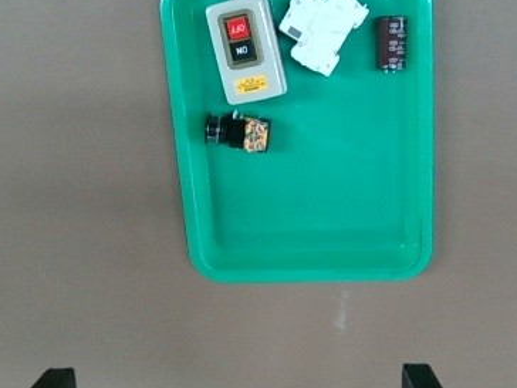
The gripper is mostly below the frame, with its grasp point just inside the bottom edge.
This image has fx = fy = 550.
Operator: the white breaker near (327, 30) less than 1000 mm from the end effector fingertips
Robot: yes
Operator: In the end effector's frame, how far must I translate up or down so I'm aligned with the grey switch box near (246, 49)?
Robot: up by 143 mm
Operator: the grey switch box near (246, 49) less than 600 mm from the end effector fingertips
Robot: yes
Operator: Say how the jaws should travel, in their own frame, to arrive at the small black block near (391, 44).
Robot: right by 119 mm, then up by 148 mm, then forward by 379 mm
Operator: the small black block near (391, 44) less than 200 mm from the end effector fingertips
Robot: no
